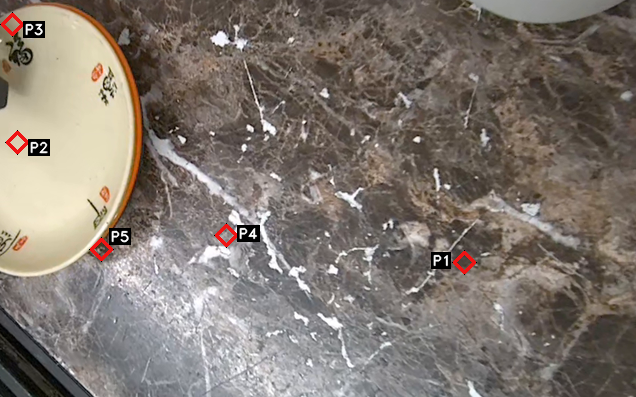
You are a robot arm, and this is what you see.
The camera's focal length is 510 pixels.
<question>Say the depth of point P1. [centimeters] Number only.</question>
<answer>26.7</answer>
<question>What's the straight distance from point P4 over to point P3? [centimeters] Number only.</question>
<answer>18.0</answer>
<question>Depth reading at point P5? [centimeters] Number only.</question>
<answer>29.5</answer>
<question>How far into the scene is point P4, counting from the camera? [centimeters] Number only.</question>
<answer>28.4</answer>
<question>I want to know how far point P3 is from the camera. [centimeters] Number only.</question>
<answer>28.2</answer>
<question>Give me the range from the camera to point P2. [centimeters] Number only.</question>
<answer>29.8</answer>
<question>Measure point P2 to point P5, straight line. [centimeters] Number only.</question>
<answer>8.9</answer>
